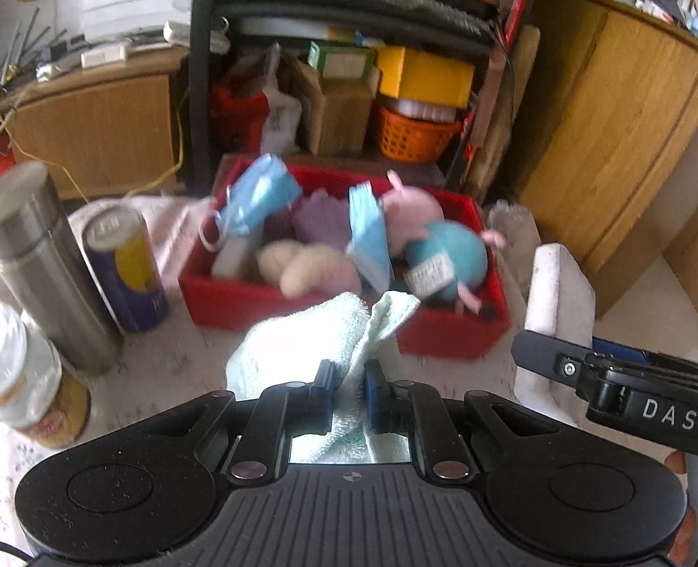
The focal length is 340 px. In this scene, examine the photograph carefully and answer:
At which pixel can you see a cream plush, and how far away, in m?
(307,265), 0.248 m

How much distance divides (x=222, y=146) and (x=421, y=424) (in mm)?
744

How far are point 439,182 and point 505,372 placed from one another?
0.57 m

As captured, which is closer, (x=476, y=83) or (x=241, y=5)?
(x=241, y=5)

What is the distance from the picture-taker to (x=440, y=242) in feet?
0.99

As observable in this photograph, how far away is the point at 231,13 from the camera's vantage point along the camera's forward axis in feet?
1.31

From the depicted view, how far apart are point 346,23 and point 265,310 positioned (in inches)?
19.86

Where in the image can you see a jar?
(27,384)

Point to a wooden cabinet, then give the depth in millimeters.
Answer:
(604, 141), 534 millimeters

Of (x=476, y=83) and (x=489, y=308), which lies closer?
(x=489, y=308)

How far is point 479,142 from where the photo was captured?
2.054 ft

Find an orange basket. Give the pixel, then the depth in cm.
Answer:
(416,134), 75.1 cm

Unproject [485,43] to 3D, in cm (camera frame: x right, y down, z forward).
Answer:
(25.3, -45.1, 48.9)

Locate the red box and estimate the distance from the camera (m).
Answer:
(249, 308), 0.267 m

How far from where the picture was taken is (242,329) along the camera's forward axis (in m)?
0.29

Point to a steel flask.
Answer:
(36, 265)

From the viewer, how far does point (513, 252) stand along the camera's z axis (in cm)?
62.2

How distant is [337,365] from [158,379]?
0.686ft

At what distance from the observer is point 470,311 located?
0.29 metres

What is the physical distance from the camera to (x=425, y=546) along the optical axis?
0.132 feet

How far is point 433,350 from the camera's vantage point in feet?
1.01

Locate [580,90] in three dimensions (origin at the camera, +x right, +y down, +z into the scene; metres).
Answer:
(0.536, -0.453, 0.565)
